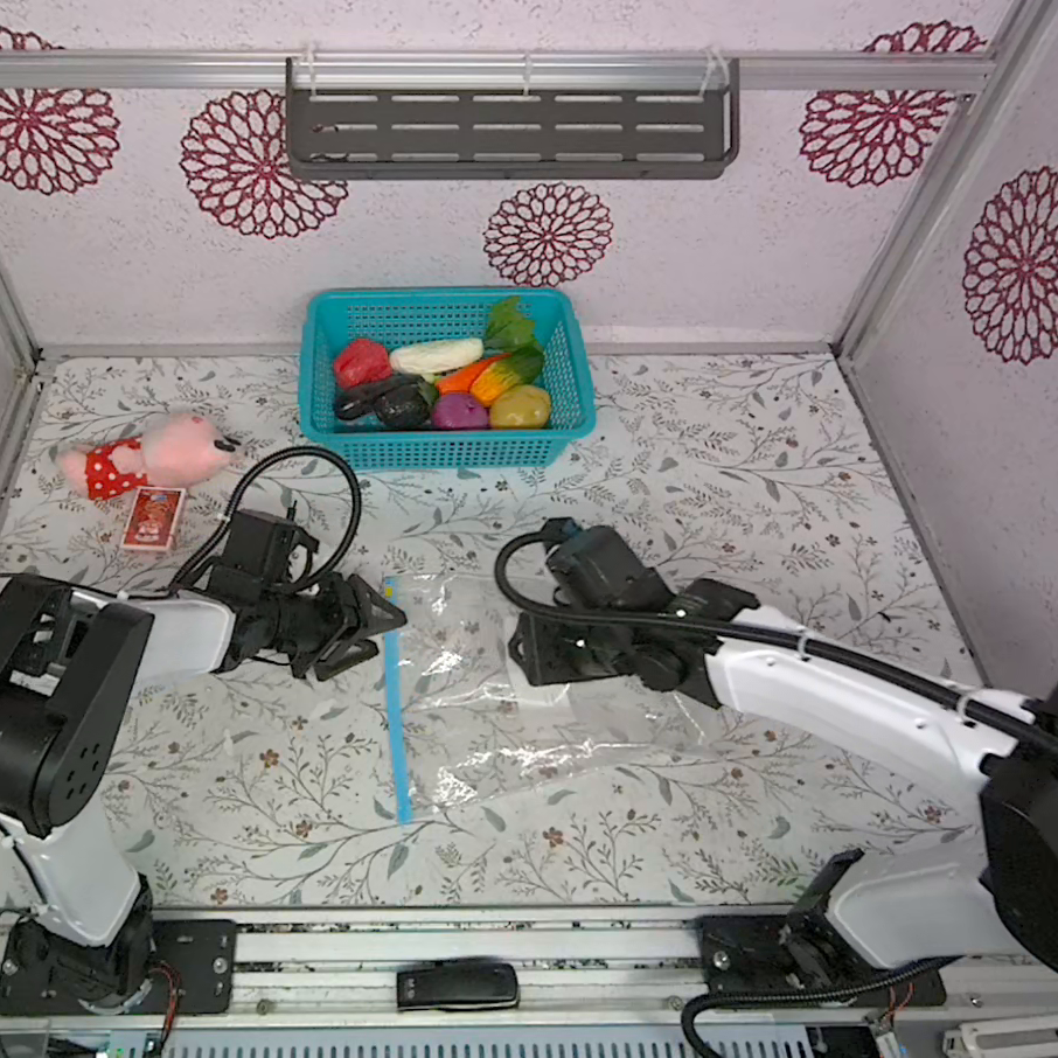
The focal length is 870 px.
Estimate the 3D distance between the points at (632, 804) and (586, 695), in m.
0.11
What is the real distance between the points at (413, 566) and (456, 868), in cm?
32.6
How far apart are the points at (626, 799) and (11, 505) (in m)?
0.79
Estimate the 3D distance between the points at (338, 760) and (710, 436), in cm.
63.4
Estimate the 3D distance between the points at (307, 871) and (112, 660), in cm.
42.2
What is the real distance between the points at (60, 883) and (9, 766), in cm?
14.6
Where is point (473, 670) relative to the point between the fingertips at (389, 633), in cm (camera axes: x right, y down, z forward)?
9.0, 4.1, 0.5
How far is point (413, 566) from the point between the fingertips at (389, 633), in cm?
10.7
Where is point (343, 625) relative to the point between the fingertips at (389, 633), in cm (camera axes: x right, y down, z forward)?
-4.2, -3.1, -10.0
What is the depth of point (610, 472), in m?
1.11
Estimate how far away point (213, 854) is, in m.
0.82
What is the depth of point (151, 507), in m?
1.04
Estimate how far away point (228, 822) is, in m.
0.84
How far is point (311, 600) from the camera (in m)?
0.85
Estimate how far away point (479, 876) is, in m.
0.80
